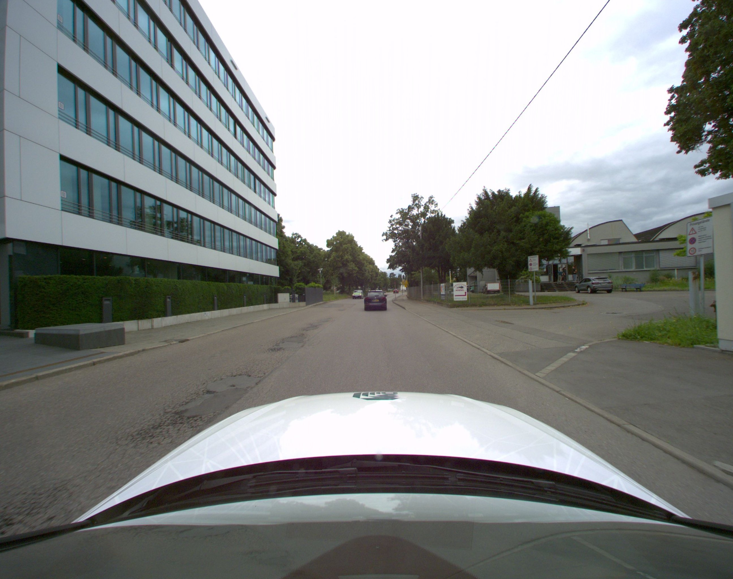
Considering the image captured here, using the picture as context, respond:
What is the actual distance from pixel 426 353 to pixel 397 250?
127 ft

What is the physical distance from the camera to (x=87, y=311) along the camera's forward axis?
1033 centimetres

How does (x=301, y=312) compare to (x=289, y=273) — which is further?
(x=289, y=273)

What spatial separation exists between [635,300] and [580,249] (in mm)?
18770

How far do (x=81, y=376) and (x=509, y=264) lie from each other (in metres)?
20.6

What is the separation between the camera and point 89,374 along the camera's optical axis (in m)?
5.55

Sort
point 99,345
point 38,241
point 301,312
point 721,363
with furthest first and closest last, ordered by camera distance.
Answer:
point 301,312 > point 38,241 > point 99,345 > point 721,363

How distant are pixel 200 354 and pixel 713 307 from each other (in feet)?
36.6

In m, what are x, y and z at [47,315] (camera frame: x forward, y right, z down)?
(9.47, -11.21, 0.95)

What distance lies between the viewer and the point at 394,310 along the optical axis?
2221cm

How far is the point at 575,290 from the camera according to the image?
33003 millimetres

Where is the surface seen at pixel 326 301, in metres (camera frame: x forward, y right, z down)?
(39.28, -6.43, 1.94)

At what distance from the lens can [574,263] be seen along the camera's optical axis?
115 feet

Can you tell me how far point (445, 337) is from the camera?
28.7 feet

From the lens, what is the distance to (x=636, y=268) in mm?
32376

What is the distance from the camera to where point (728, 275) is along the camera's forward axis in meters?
4.94

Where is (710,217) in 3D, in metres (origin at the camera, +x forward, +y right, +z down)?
(5.20, 6.43, -1.31)

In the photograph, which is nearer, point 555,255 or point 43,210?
point 43,210

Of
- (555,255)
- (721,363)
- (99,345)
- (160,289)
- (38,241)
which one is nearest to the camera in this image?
(721,363)

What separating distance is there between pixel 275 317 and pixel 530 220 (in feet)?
59.5

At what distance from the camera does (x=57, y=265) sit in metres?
10.6

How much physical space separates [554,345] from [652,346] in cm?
174
